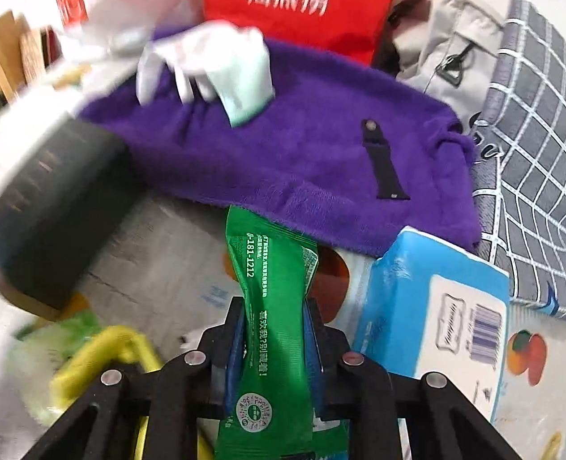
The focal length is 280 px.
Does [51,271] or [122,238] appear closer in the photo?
[51,271]

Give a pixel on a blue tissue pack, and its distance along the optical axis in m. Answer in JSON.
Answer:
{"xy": [439, 312], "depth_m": 0.112}

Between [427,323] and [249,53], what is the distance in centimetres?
25.9

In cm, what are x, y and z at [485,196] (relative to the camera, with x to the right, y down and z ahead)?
(17.5, -2.9, 19.1)

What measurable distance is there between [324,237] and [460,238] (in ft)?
0.33

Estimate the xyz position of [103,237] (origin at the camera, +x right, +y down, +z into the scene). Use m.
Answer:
(-0.122, 0.004, 0.160)

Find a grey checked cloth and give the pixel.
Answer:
(546, 164)

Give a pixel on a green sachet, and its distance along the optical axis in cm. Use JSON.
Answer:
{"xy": [271, 334], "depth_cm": 10.5}

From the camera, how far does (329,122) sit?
24.5cm

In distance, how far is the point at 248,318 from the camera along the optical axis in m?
0.11

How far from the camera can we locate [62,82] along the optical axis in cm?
25.2

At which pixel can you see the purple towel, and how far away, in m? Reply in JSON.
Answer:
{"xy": [313, 155], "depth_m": 0.219}

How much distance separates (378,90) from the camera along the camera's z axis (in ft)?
0.88

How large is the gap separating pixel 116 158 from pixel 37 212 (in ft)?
0.19

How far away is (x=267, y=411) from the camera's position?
8.5 centimetres

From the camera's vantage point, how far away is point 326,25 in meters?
0.25

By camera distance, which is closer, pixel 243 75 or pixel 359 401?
pixel 359 401

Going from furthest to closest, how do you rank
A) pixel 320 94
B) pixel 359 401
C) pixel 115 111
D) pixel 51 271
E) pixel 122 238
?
1. pixel 320 94
2. pixel 115 111
3. pixel 122 238
4. pixel 51 271
5. pixel 359 401

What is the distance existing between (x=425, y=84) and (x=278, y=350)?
31.7 cm

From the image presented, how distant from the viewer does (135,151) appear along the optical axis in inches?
6.25

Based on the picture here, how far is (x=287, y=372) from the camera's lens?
3.81 inches
